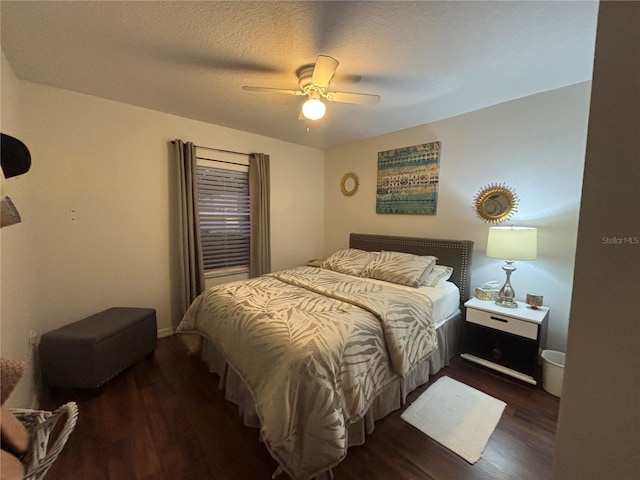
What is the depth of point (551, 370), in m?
2.004
